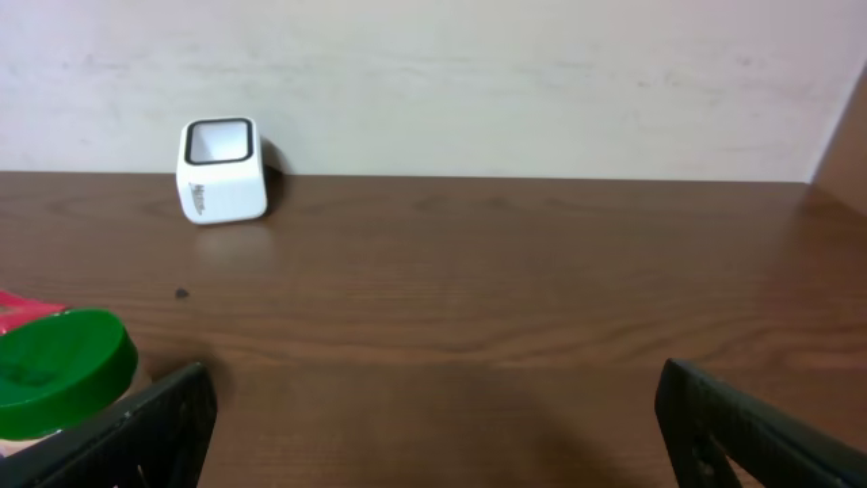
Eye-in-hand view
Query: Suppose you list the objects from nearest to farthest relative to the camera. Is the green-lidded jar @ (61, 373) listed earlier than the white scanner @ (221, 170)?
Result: yes
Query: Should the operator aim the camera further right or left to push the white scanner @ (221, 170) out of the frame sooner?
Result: right
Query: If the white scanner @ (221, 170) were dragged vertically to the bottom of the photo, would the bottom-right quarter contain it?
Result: no
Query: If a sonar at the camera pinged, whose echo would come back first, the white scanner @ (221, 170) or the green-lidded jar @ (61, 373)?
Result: the green-lidded jar
